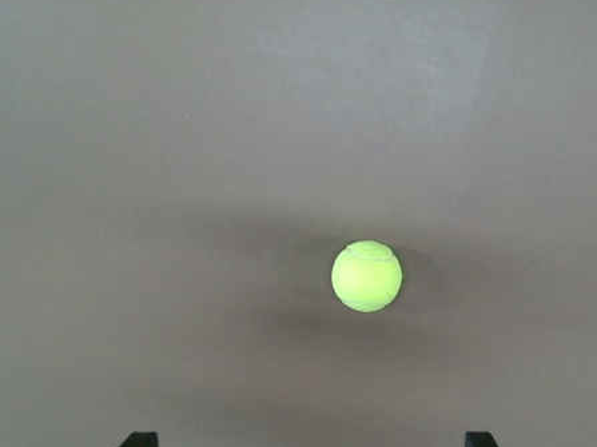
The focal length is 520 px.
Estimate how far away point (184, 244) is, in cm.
52.1
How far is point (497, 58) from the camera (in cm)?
46.7
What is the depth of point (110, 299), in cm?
53.8
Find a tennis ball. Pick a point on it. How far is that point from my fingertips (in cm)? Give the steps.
Where the fingertips would meet: pixel (313, 440), depth: about 16.4 cm
Tennis ball: pixel (366, 268), depth: about 46.4 cm
Ahead = object depth - fingertip depth = 46.4 - 16.4 = 30.0 cm
Right of the fingertips: about 2.9 cm
Down from the fingertips: about -4.1 cm
Total distance = sqrt(ahead^2 + right^2 + down^2) = sqrt(30.0^2 + 2.9^2 + (-4.1)^2) = 30.4 cm
